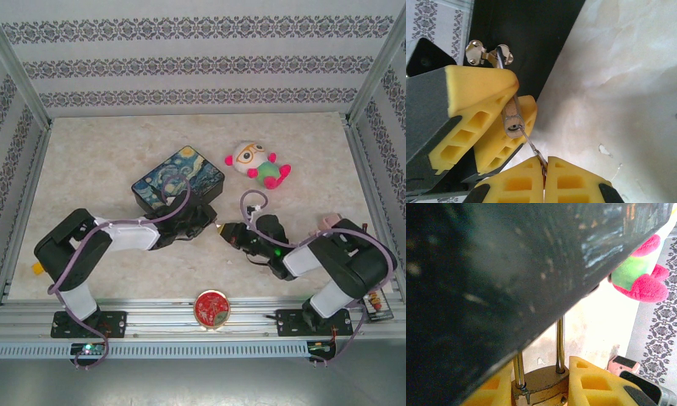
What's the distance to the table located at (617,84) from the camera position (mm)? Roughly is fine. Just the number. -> 107
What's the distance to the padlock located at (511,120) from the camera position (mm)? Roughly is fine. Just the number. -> 96
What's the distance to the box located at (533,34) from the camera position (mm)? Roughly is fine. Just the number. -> 140
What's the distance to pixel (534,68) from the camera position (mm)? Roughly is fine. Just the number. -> 167
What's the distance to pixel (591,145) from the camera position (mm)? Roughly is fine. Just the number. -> 122
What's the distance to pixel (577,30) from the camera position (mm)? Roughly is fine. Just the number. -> 145
